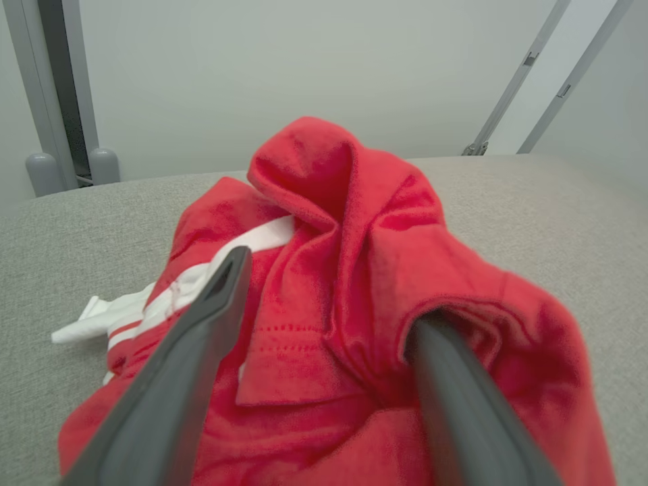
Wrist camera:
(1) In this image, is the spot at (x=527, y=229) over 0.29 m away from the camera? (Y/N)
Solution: Y
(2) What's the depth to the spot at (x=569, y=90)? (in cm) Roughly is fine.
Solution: 83 cm
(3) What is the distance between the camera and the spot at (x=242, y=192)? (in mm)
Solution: 145 mm
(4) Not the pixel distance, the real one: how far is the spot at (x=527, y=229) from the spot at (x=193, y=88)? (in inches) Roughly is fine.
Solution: 21 in
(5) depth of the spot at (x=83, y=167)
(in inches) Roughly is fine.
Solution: 20 in
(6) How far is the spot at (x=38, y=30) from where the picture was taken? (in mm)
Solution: 374 mm
